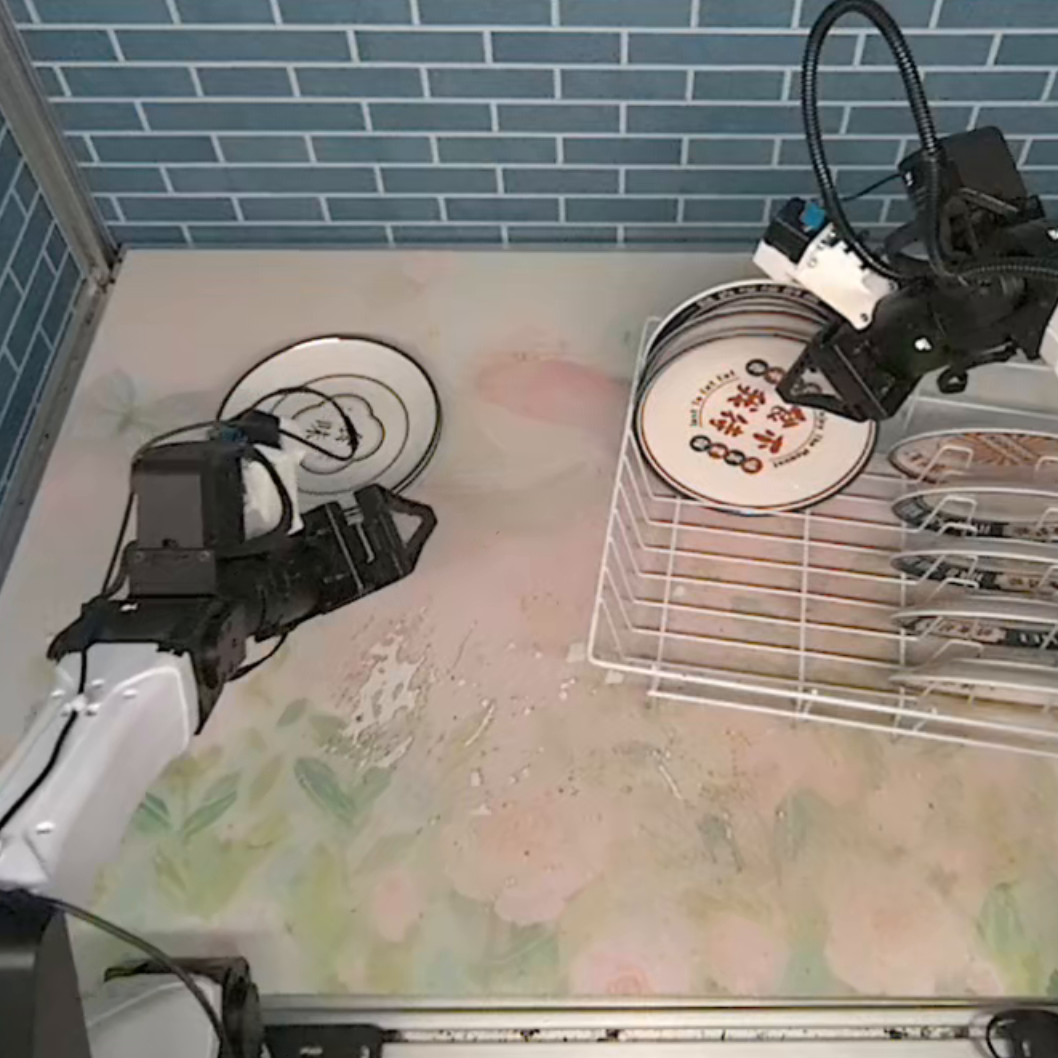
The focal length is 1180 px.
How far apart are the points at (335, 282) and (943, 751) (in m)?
0.74
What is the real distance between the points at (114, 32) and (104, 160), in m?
0.16
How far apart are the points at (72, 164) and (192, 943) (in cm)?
74.0
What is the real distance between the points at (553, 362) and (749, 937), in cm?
53.7
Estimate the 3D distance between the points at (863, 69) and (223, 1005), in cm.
89.1
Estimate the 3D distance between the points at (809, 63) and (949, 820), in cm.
55.7
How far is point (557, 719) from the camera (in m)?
0.92
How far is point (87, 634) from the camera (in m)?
0.61
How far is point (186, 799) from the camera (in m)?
0.88
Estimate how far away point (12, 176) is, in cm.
112.1
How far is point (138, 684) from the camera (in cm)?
57.2
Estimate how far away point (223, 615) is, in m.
0.66
